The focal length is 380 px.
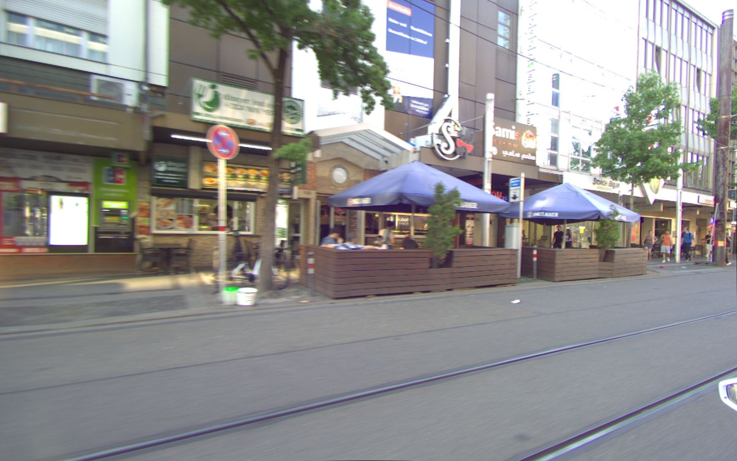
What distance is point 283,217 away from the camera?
12850 millimetres

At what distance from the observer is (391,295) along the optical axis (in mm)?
8183

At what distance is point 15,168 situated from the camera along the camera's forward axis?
364 inches

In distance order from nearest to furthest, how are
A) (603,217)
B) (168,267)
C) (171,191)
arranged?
(168,267) → (171,191) → (603,217)

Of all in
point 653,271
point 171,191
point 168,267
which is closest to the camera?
point 168,267

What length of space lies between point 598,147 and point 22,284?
2008 centimetres

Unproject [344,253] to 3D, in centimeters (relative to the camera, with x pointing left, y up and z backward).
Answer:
(57, -41, -803)

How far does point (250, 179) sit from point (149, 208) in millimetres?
2897

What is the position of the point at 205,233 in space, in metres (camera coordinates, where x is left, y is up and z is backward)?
(5.04, -0.01, -11.53)

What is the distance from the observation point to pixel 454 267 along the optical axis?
31.5ft

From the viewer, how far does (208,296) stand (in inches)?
285

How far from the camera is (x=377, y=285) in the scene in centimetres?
847

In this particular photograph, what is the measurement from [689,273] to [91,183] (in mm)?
19937

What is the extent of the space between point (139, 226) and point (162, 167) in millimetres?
1697

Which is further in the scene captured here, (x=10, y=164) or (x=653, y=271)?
(x=653, y=271)

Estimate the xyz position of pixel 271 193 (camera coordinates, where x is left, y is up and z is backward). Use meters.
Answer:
(2.17, 0.83, -8.20)

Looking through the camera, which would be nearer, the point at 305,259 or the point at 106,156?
the point at 305,259

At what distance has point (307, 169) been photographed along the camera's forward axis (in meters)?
12.9

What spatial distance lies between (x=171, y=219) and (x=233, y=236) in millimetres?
1767

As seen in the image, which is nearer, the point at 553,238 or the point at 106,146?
the point at 106,146

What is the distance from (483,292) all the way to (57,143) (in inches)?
428

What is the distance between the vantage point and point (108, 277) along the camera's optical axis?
8.72 meters

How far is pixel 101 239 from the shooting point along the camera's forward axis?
10.2m
